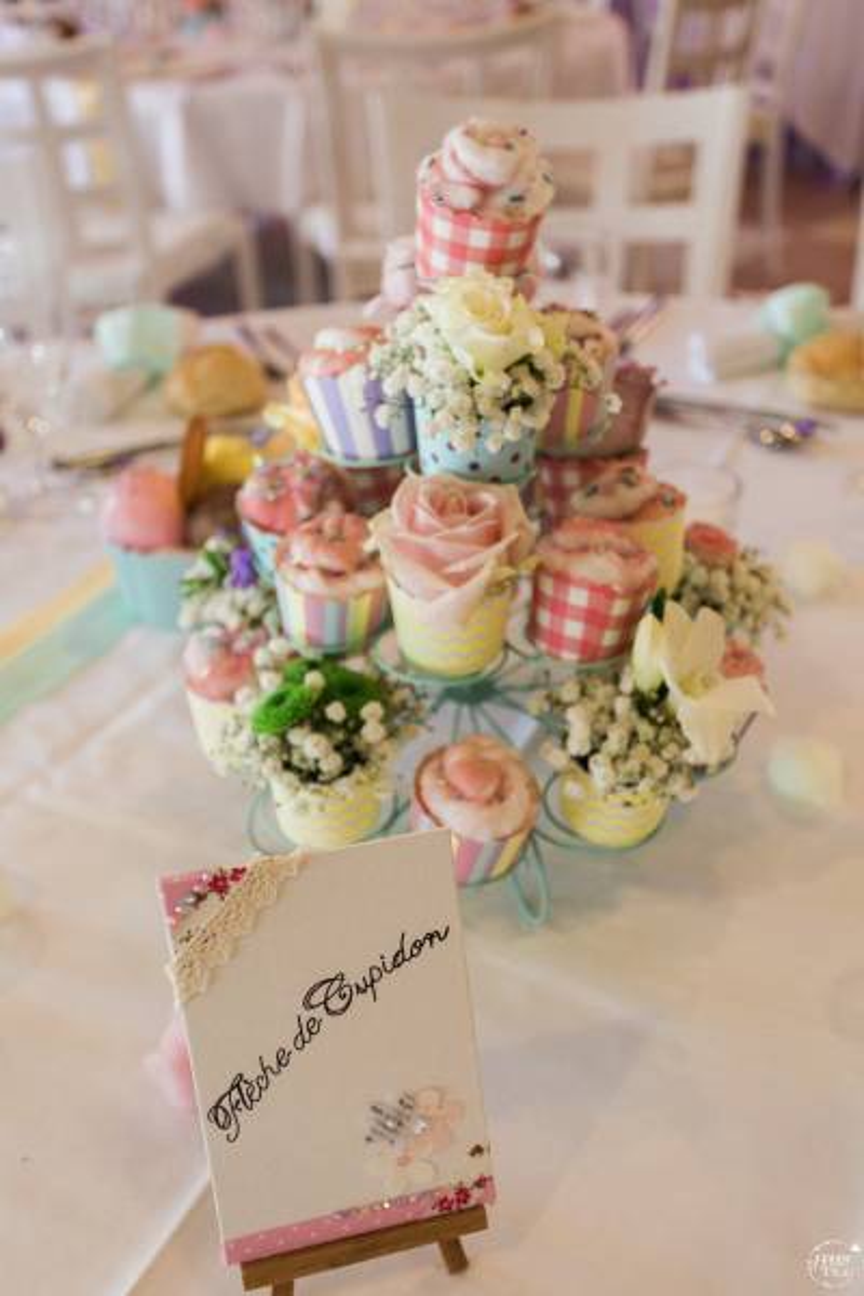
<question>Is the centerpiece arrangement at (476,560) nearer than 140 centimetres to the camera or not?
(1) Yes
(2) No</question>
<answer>(1)</answer>
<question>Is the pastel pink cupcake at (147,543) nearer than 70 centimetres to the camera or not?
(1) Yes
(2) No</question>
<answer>(2)</answer>
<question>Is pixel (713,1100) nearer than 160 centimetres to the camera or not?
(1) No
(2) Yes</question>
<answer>(2)</answer>
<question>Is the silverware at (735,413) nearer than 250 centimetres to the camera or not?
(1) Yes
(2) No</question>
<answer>(1)</answer>
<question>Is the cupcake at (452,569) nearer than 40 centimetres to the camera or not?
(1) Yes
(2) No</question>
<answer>(2)</answer>
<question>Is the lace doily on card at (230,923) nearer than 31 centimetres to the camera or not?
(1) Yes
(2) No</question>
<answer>(2)</answer>
